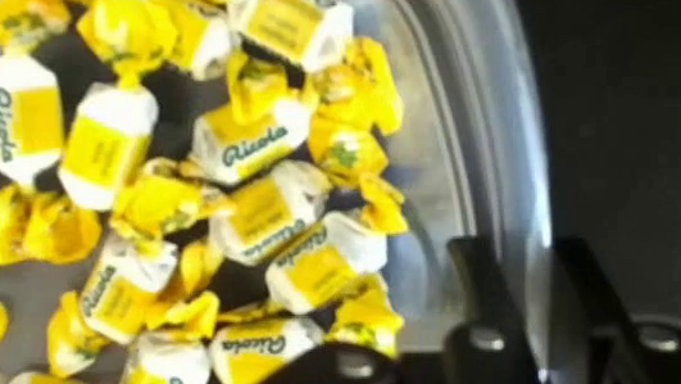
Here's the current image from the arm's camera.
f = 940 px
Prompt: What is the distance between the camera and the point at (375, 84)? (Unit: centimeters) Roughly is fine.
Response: 18 centimeters.

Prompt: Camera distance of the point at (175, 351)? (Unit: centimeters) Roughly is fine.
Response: 19 centimeters.

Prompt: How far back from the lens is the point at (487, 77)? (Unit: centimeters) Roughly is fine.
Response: 16 centimeters.

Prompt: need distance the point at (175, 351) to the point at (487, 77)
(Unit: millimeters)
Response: 81 millimeters.

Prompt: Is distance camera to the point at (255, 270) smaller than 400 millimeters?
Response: Yes.

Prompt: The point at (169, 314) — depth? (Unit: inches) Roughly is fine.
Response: 7 inches.

